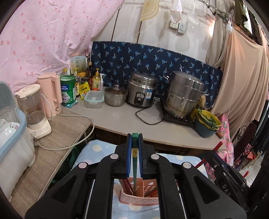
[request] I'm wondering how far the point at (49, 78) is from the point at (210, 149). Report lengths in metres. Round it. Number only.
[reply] 1.12
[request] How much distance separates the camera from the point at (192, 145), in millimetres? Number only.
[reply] 568
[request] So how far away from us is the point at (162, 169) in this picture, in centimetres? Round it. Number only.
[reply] 6
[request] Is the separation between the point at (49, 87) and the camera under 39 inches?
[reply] Yes.
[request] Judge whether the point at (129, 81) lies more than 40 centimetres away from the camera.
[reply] Yes.
